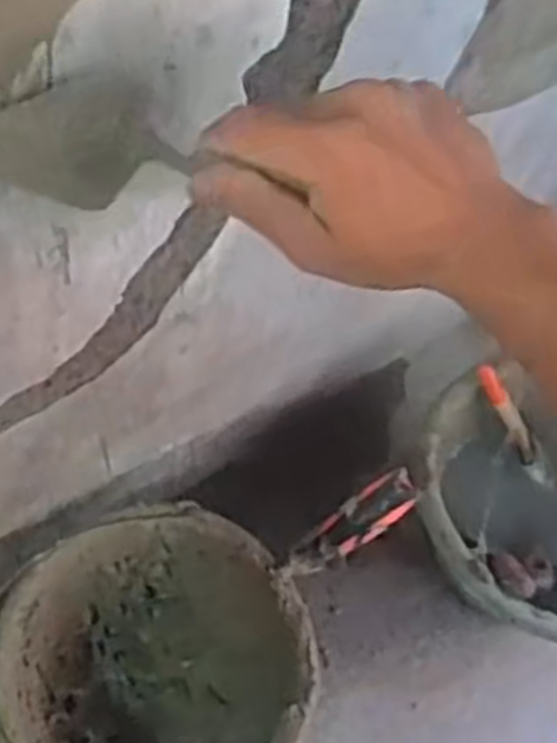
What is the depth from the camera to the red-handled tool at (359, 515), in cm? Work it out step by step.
Opposite edges: (290, 573), (413, 481)
Actual size parallel to the image plane: about 12.5 cm
Apparent size = sqrt((413 - 290)^2 + (573 - 481)^2) = 154 px
Focal length: about 1010 px
Distance = focal length * actual size / apparent size = 1010 * 12.5 / 154 = 82.0 cm
